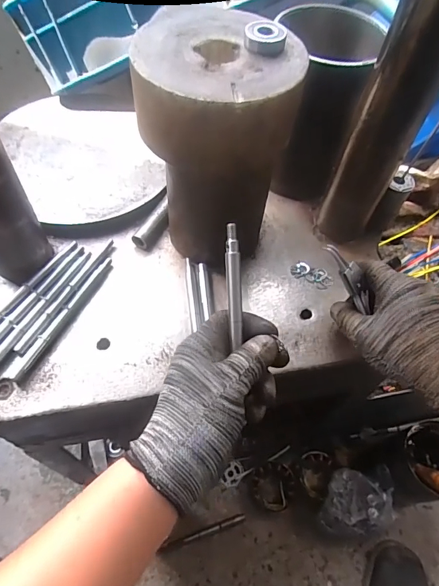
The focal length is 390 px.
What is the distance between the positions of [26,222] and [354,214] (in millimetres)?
366

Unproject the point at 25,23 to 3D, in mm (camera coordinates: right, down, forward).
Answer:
(-260, -361, 528)

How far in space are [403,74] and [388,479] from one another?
1.991 feet

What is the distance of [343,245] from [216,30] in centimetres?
28.8

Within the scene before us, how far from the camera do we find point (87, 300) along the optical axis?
438mm

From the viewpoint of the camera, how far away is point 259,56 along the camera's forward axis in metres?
0.327

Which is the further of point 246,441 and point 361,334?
point 246,441

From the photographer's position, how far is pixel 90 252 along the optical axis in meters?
0.467

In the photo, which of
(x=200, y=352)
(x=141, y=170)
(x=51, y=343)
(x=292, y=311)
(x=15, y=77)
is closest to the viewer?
(x=200, y=352)

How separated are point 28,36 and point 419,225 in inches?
25.57

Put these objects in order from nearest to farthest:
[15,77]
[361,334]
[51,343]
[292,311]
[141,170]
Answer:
1. [361,334]
2. [51,343]
3. [292,311]
4. [141,170]
5. [15,77]

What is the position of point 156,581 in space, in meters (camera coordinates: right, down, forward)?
(-0.106, 0.484, 0.662)

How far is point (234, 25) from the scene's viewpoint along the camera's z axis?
349 mm

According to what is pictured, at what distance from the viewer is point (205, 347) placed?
12.04 inches

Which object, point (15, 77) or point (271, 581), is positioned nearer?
point (271, 581)

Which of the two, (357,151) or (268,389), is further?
(357,151)

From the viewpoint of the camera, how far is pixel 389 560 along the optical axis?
66.2 cm

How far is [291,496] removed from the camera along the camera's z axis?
0.724 meters

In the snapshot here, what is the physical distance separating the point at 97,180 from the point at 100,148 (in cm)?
6.1

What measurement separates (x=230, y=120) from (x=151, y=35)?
114 millimetres

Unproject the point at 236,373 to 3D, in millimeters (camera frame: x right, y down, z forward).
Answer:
(12, 57, 282)

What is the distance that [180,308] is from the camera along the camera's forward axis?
45.4 cm

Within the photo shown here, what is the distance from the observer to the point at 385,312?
1.166ft
